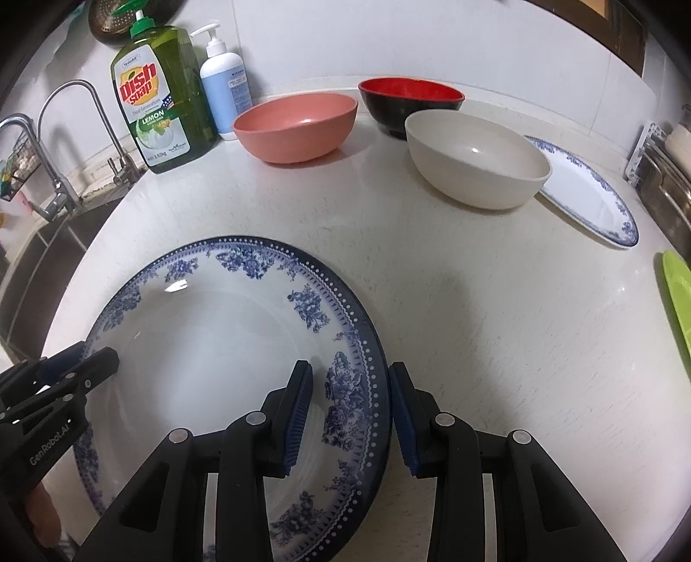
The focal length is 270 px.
Prompt: From the camera's viewpoint, is point (393, 378) closer in than point (180, 161)? Reply YES or NO.
Response: YES

Prompt: Point (365, 148) is it farther from camera than point (529, 225)? Reply YES or NO.
Response: YES

Prompt: closest to cam between point (511, 236) and point (522, 368)?
Response: It looks like point (522, 368) is nearer.

Prompt: Give me the range from the camera to point (370, 346).
Response: That's 11.0 cm.

Prompt: Please estimate how far point (511, 236) lies from point (180, 161).
Response: Straight line: 38.2 cm.

